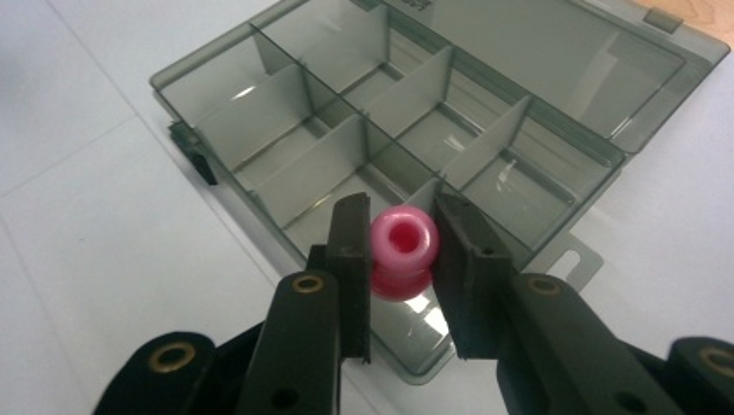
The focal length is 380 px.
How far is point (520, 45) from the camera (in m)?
0.250
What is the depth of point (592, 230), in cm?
18.8
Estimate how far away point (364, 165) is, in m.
0.210
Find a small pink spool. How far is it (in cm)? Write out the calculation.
Position in the image: (404, 232)
Opposite edges: (404, 204), (404, 300)
Apparent size = 300 - 204 = 96 px
Physical size ≈ 2.6 cm
Distance from the camera = focal length × physical size / apparent size = 380 × 2.6 / 96 = 10.3 cm
